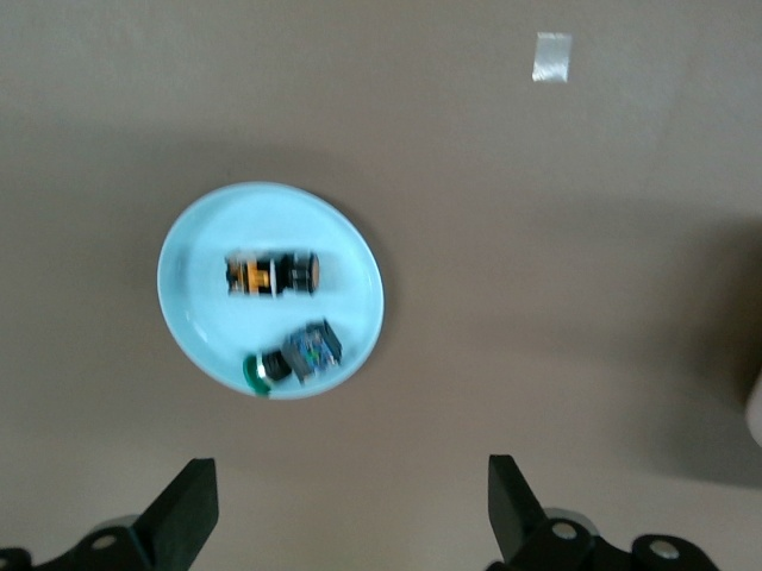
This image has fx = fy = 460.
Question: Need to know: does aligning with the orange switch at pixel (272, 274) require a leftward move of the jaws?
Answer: yes

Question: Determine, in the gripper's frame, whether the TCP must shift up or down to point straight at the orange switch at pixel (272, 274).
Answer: up

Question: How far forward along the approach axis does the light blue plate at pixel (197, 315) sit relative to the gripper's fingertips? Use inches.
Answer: 9.4 in

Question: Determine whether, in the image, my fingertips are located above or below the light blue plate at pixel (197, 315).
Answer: below

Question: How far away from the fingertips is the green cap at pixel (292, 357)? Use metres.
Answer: 0.222 m

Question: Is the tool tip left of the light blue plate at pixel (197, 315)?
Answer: no

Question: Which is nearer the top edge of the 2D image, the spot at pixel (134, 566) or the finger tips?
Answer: the finger tips

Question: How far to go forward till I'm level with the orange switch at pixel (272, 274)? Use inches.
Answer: 7.3 in

